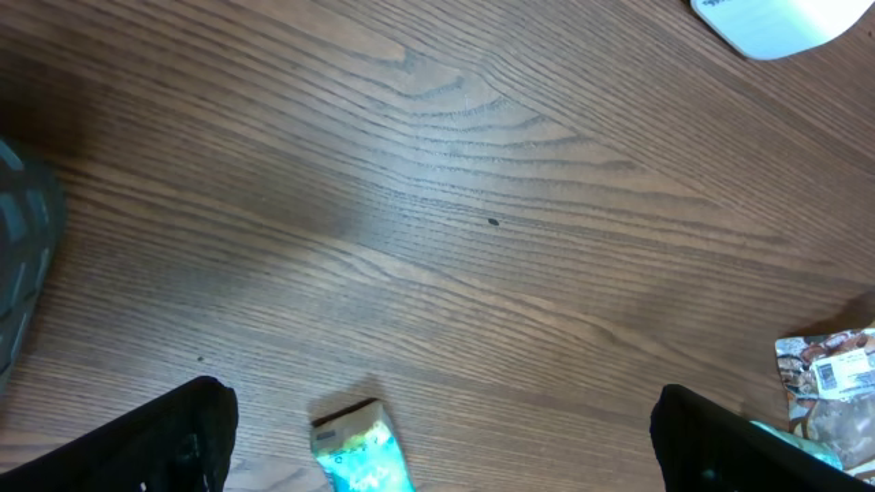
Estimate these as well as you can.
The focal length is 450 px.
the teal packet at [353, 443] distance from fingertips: 21.2 cm
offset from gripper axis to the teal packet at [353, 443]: left 5.4 cm; down 16.2 cm
